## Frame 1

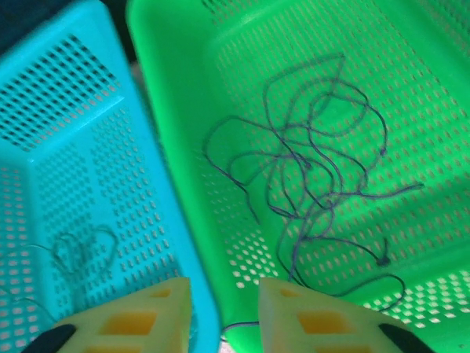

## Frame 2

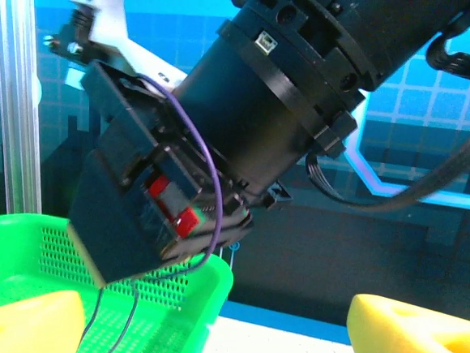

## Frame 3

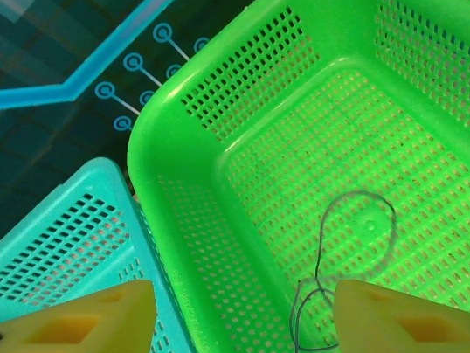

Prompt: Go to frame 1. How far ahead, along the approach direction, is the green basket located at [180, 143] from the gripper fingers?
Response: 0.140 metres

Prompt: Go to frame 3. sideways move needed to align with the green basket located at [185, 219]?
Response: left 0.046 metres

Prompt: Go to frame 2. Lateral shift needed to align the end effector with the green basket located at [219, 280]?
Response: right 0.006 metres

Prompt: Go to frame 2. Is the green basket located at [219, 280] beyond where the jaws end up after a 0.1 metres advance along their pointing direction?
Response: yes

